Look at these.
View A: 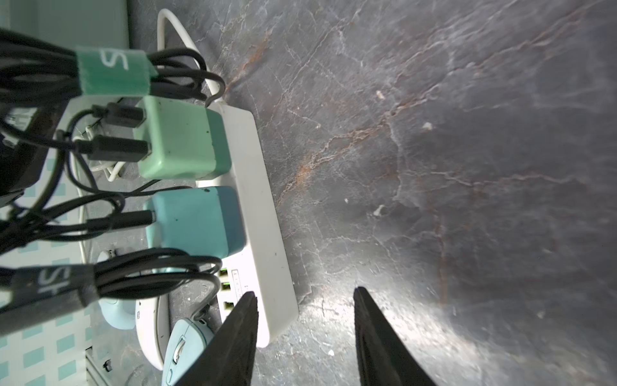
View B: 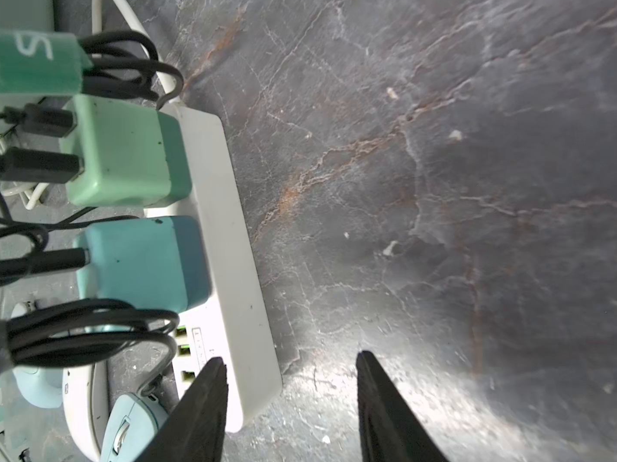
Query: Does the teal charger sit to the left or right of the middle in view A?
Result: left
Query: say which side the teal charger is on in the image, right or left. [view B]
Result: left
